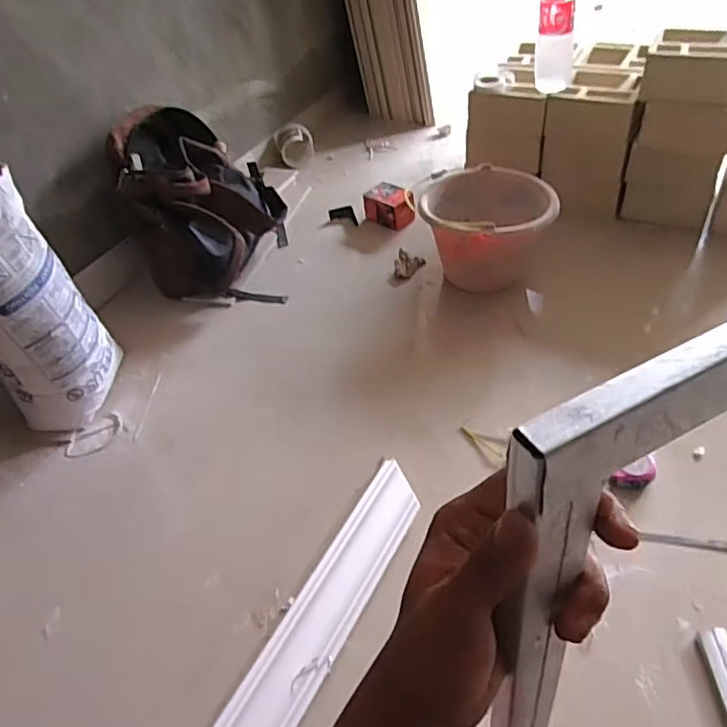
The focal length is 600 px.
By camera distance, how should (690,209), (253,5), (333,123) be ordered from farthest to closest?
(333,123) → (253,5) → (690,209)

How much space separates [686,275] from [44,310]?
1.575 meters

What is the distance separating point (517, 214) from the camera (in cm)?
142.3

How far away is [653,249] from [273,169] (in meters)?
1.250

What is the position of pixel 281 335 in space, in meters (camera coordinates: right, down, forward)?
(-0.195, -0.067, 1.435)

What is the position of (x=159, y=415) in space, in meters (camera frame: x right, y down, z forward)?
(-0.434, 0.111, 1.279)

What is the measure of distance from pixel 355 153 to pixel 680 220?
1.113m

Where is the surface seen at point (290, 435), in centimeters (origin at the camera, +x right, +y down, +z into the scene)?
(-14.6, 14.4, 120.3)

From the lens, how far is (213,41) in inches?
70.03

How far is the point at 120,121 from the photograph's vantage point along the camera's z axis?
4.817 ft

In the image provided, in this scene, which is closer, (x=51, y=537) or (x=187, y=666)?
(x=187, y=666)

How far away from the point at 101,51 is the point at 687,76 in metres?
1.399

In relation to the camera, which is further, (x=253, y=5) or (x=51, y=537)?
(x=253, y=5)

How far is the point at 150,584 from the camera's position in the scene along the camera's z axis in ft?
3.260

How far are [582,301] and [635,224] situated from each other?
26.2 cm

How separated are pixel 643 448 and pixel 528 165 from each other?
5.289 feet

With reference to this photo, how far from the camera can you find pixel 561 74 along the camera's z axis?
1.537 m

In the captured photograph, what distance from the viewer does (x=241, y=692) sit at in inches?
32.68

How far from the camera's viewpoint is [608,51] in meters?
1.745

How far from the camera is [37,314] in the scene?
1.092 meters

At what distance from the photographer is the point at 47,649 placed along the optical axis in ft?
3.086

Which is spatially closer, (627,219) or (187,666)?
(187,666)

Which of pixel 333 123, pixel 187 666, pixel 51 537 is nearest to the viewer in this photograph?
pixel 187 666
